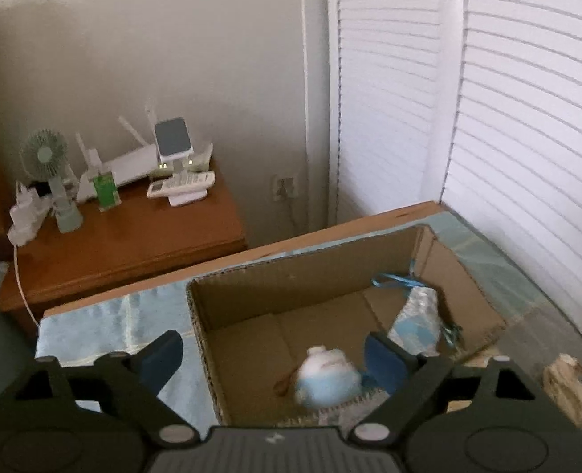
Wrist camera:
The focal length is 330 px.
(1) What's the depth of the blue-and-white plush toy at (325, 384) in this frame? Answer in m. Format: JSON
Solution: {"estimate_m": 0.202}
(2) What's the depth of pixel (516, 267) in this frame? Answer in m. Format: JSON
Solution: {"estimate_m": 0.362}
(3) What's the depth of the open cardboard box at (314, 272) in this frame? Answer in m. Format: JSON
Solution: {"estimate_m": 0.291}
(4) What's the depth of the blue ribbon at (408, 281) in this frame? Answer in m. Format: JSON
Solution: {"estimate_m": 0.317}
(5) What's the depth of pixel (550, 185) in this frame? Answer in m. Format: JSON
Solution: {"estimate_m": 0.294}
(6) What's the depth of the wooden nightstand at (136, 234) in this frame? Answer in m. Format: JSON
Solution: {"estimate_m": 0.526}
